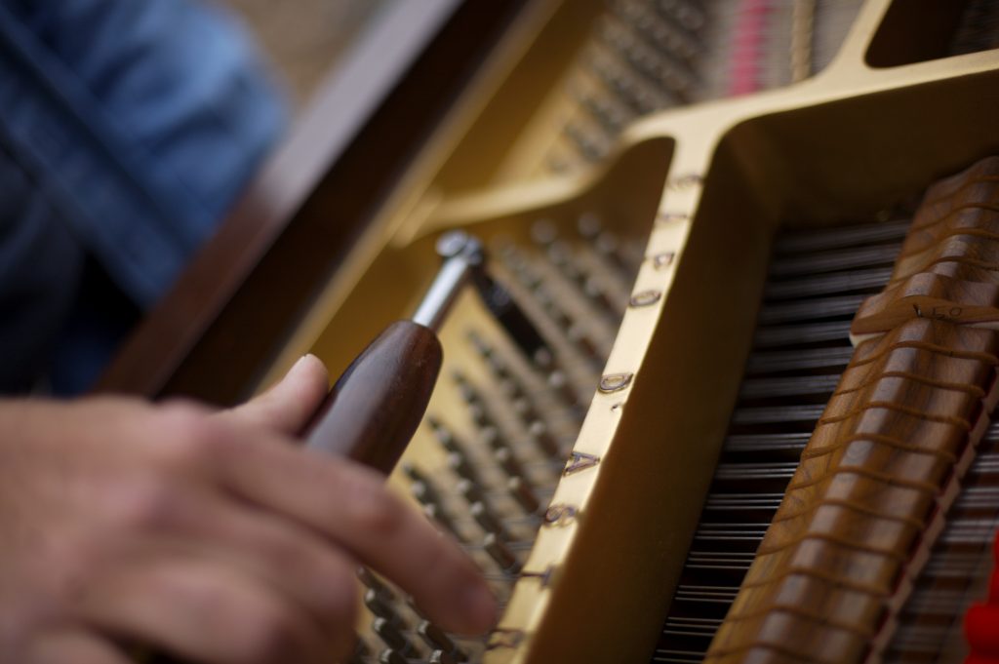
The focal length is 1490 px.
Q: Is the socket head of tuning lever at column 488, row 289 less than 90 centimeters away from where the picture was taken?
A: yes
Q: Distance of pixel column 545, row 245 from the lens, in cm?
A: about 74.8 centimeters
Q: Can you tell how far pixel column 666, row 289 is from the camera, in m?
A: about 0.583 meters
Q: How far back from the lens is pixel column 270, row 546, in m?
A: about 0.433 meters
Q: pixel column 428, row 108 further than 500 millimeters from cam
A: yes
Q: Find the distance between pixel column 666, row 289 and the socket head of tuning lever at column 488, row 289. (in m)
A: about 0.110 meters
